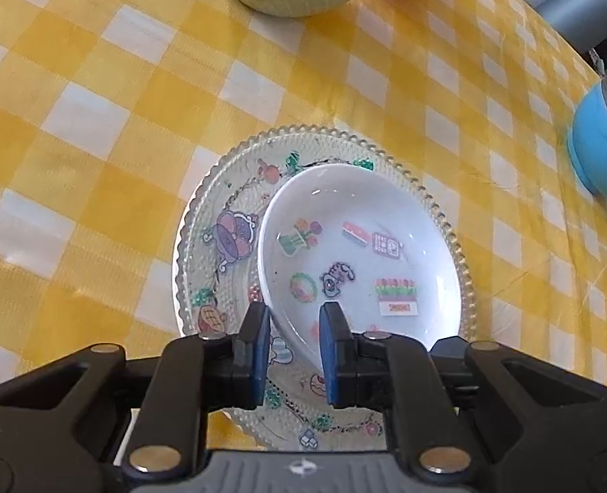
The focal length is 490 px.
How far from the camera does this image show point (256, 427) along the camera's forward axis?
0.165 m

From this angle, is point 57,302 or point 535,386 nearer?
point 535,386

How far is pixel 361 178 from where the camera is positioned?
8.15 inches

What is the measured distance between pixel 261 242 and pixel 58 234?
0.075m

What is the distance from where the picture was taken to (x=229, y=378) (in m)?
0.099

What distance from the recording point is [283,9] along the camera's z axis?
9.29 inches

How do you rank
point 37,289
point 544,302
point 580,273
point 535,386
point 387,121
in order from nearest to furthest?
point 535,386, point 37,289, point 387,121, point 544,302, point 580,273

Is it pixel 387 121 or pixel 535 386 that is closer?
pixel 535 386

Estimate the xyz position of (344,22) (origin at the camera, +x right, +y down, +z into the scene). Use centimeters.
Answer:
(2.7, -14.2, 29.1)

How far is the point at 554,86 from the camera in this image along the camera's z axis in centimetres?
45.0

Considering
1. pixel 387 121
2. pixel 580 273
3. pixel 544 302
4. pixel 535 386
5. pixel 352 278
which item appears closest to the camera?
pixel 535 386

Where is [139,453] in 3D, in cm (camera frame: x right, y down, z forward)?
(-2.3, 2.9, 6.3)

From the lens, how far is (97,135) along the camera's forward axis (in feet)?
0.602

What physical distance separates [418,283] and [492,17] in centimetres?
34.9

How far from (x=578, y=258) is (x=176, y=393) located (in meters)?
0.368

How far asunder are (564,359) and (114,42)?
33.5 cm

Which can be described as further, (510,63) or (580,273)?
(510,63)

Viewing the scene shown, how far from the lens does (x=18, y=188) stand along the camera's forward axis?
0.160m

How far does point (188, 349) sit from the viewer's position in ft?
0.324

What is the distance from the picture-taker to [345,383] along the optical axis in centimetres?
10.3

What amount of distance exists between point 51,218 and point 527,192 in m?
0.316

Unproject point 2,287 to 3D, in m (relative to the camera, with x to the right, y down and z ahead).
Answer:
(-0.103, 0.017, 0.147)

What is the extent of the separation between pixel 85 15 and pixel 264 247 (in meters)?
0.138
